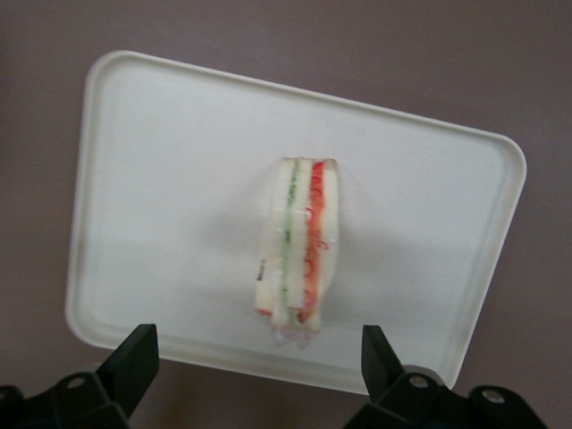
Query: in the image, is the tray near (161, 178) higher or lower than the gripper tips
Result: higher
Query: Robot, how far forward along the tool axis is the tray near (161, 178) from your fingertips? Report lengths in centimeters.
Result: 15.5
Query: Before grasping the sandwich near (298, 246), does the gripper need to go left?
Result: nope
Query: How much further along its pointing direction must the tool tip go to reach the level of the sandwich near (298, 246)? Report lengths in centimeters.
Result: 9.4
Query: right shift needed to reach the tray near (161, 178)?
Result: nope
